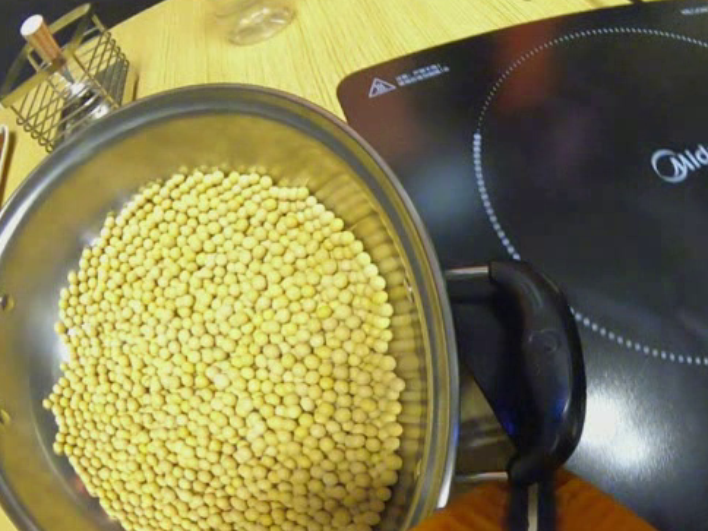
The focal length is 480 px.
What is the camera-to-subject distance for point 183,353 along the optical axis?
0.20m

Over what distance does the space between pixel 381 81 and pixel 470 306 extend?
141 millimetres

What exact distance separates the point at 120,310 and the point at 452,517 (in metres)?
0.19

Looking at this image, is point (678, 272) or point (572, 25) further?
point (572, 25)

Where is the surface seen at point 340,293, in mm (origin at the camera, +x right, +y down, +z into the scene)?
(-6, 13, 189)

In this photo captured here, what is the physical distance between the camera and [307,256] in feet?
0.66

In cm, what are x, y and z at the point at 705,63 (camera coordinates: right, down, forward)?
(17.9, -12.9, 17.7)

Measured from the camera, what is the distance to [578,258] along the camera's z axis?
0.16 meters

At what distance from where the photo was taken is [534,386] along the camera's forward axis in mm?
120

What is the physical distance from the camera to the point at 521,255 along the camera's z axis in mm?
163

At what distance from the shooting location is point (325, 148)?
0.593 feet

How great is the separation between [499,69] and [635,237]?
0.12 metres

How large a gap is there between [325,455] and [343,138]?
13.3cm

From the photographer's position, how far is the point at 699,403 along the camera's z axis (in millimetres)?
120

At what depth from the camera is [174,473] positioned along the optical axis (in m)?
0.18

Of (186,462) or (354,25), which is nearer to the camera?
(186,462)

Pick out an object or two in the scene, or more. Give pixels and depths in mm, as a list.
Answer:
- pot (199,364): 195 mm
- induction cooktop (697,277): 138 mm
